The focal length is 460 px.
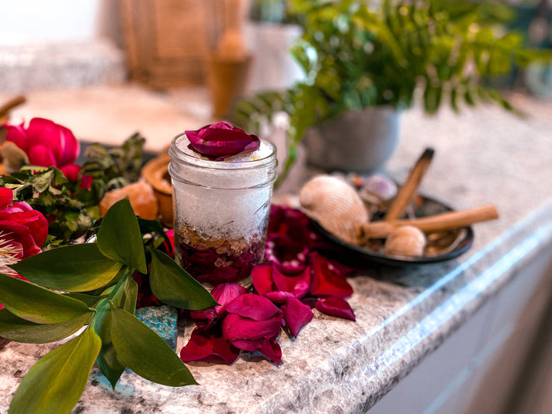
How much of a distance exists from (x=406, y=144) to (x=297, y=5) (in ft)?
1.52

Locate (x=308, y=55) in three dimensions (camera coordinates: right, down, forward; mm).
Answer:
(51, -240, 723)

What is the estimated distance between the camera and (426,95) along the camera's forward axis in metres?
0.71

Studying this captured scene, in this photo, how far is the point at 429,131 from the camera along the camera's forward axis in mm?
1171

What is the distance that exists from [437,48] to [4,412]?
0.66 meters

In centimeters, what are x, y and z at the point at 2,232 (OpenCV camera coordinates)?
(-22, 2, 37)

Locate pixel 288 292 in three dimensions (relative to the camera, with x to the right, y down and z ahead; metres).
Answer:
(0.01, 0.08, 0.42)

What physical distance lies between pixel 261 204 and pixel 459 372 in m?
0.45

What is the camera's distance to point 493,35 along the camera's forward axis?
0.70m

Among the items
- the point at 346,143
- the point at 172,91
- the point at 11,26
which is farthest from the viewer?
the point at 172,91

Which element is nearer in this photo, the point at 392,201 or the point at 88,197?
the point at 88,197

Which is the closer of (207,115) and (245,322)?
(245,322)

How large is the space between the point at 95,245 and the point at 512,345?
0.87 metres

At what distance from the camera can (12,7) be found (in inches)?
40.1

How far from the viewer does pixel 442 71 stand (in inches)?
26.9

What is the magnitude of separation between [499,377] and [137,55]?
3.71 feet

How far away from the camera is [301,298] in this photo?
0.45 meters

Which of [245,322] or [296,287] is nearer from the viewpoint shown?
[245,322]

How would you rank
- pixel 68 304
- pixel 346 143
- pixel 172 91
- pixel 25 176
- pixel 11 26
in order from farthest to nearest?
1. pixel 172 91
2. pixel 11 26
3. pixel 346 143
4. pixel 25 176
5. pixel 68 304

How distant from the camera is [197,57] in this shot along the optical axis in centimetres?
129

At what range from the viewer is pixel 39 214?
1.25ft

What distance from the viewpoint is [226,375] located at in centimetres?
36

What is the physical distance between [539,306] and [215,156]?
91cm
